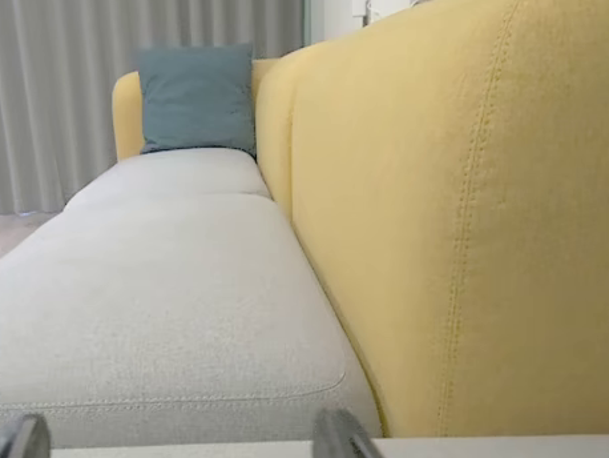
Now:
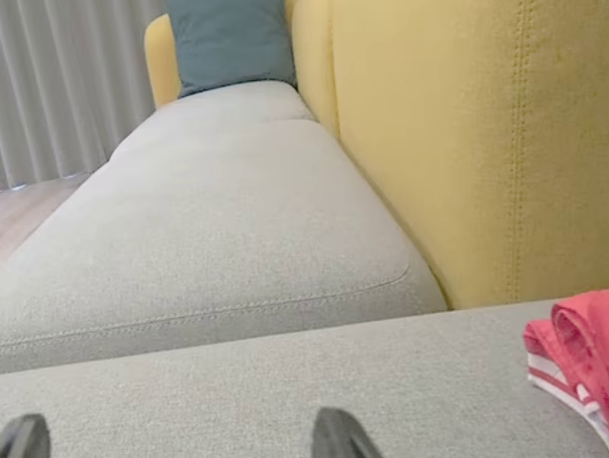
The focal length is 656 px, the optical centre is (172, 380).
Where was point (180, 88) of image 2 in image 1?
[142, 144]
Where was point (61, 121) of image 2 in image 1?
[23, 159]
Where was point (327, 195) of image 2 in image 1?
[272, 285]
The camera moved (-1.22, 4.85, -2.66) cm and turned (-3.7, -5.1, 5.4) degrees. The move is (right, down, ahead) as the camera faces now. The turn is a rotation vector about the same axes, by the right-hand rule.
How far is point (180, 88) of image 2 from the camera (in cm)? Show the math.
In image 1: (142, 144)
Lens distortion: small
Without the rotation = (142, 144) rotated by (3.7, 5.1, -5.4) degrees = (176, 97)
Shift in y = 97 − 88 = 9 px, too small to triangulate
Depth ≈ 274.7 cm
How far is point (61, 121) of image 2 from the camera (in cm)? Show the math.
In image 1: (23, 159)
Lens distortion: small
Without the rotation = (23, 159) rotated by (3.7, 5.1, -5.4) degrees = (58, 128)
Shift in y = 128 − 121 = 7 px, too small to triangulate
Depth ≈ 365.9 cm
